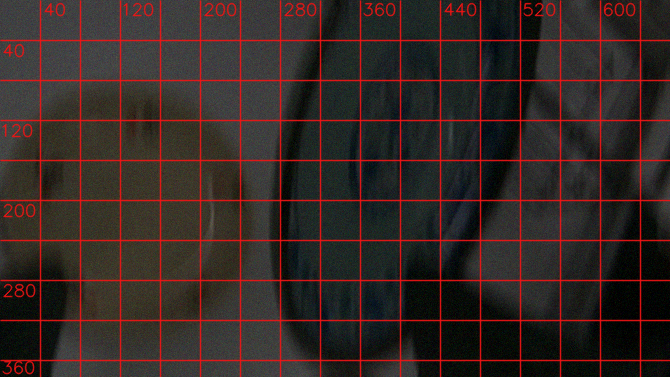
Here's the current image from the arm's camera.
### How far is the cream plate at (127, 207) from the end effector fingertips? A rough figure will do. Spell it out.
ten inches

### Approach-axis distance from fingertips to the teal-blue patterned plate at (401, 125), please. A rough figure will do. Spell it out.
three inches

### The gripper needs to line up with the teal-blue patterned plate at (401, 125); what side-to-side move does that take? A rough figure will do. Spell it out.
right by two inches

